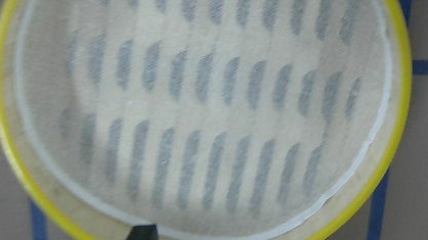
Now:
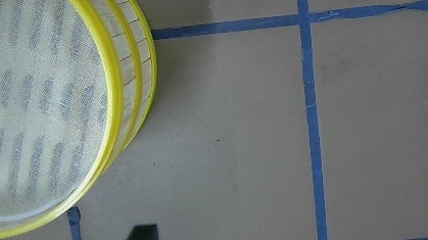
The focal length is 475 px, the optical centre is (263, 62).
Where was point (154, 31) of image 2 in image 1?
out of view
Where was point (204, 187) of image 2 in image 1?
out of view
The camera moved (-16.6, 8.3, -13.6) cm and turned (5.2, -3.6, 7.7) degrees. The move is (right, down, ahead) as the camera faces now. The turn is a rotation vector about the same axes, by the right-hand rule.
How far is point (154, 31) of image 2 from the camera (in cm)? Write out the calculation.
Match in image 1: out of view, so can't triangulate
Depth ≈ 44.3 cm
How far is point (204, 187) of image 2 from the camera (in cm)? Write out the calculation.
Match in image 1: out of view, so can't triangulate
Depth ≈ 47.0 cm
